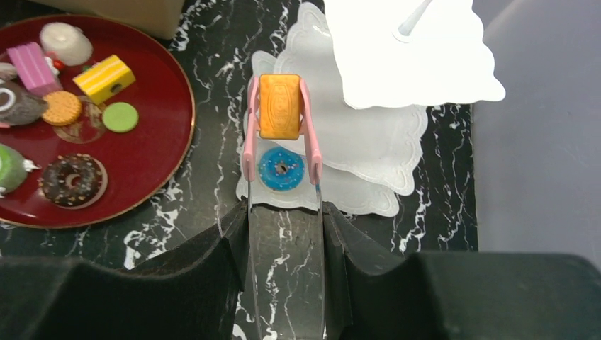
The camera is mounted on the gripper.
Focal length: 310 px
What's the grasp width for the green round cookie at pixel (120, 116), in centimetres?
4.6 cm

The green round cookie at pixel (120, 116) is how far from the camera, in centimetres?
42.3 cm

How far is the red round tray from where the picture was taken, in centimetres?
42.4 cm

